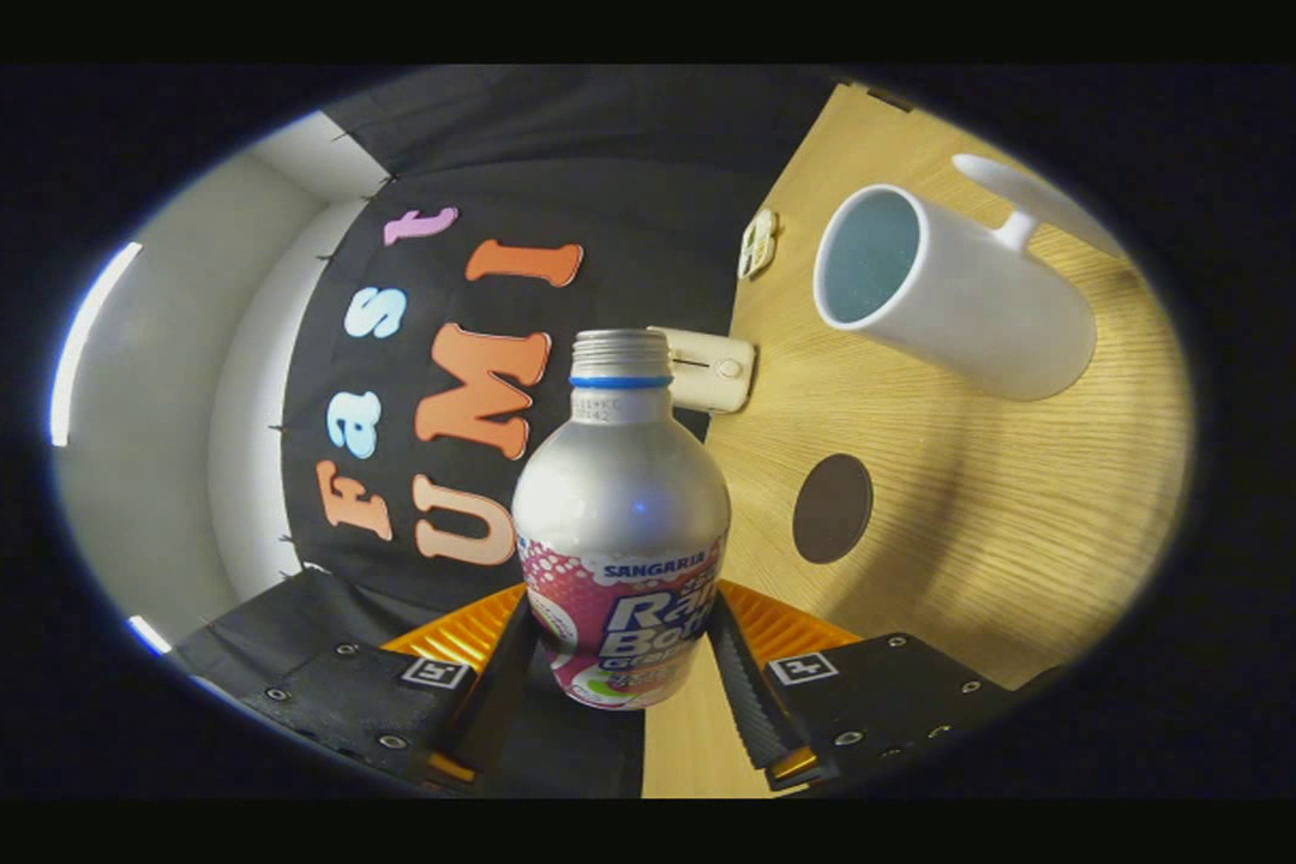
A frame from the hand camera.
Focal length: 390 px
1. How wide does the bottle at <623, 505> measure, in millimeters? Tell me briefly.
Best guess: 60 mm.
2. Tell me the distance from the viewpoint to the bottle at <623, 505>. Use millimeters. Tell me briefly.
Roughly 93 mm from the viewpoint.
